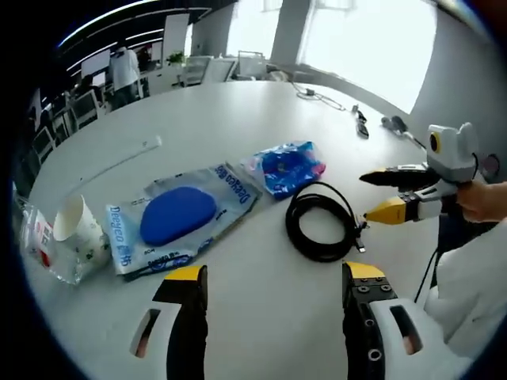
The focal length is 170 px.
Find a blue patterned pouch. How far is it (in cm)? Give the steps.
Pixel: (287, 165)
Endpoints: (273, 148), (298, 188)
Apparent span = √((298 - 273)² + (188 - 148)²) = 47 px
Physical span ≈ 7.7 cm
Depth = focal length × physical span / apparent span = 170 × 7.7 / 47 = 27.9 cm
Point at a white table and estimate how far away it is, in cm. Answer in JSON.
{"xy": [238, 119], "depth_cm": 43.0}
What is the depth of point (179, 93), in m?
0.593
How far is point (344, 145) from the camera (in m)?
0.426
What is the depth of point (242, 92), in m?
0.653
